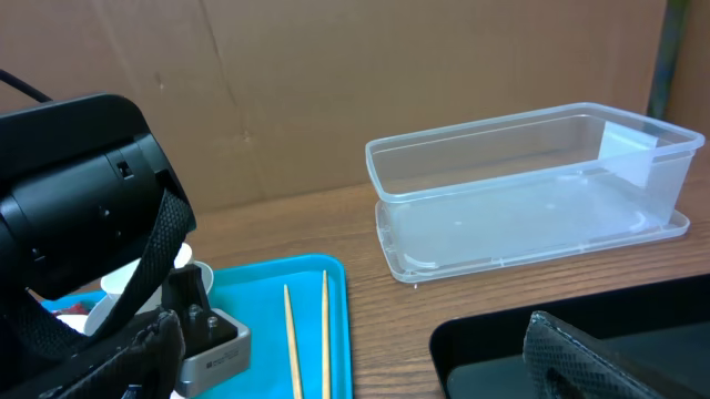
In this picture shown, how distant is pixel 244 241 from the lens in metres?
0.528

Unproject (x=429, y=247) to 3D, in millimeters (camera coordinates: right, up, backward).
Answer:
(81, -52, -376)

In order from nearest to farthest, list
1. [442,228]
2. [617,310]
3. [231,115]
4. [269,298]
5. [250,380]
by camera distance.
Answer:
1. [617,310]
2. [250,380]
3. [442,228]
4. [269,298]
5. [231,115]

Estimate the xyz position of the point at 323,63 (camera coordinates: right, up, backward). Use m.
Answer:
(-0.043, 0.204, -0.546)

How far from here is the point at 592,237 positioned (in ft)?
1.254

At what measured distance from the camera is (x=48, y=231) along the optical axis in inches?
4.83

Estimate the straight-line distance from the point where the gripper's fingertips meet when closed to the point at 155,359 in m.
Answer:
0.047

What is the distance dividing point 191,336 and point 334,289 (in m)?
0.213

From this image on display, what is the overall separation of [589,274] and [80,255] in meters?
0.399

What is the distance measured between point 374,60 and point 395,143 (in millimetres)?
155

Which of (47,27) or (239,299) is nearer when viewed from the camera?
(239,299)

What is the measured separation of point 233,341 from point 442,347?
0.520 ft

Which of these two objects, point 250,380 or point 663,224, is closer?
point 250,380

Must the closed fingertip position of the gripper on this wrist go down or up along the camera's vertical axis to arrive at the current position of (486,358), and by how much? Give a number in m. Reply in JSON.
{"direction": "down", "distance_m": 0.091}

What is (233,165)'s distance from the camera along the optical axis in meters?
0.614

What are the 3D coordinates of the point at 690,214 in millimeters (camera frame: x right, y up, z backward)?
(383, -19, -404)

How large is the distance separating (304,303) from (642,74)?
637 millimetres

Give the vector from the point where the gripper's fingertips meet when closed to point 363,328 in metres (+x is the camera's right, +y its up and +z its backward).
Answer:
(0.011, -0.088, -0.243)

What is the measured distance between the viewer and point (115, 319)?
0.136 metres

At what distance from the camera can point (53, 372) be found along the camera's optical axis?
0.062 metres

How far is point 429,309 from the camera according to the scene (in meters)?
0.344

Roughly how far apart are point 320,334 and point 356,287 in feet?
0.239

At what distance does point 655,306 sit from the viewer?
0.272m

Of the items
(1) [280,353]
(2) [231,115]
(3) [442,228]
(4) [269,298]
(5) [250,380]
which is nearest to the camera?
(5) [250,380]

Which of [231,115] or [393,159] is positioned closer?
[393,159]

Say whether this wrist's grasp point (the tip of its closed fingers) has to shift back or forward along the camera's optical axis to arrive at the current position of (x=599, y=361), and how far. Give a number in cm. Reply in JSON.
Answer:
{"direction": "back", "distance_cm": 2.7}

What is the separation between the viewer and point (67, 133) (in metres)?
0.127
